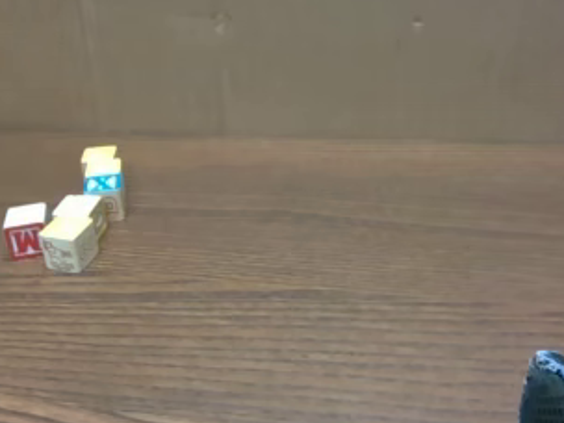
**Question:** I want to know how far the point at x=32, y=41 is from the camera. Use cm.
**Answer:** Around 63.4 cm.

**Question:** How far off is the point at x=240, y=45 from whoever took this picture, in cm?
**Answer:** Around 60.2 cm.

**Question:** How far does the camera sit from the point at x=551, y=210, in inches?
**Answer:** Around 19.6 in.

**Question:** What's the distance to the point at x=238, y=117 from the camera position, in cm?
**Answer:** Around 64.2 cm.

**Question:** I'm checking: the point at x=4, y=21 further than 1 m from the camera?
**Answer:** No.

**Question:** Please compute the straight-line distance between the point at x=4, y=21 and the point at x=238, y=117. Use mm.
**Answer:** Around 283 mm.

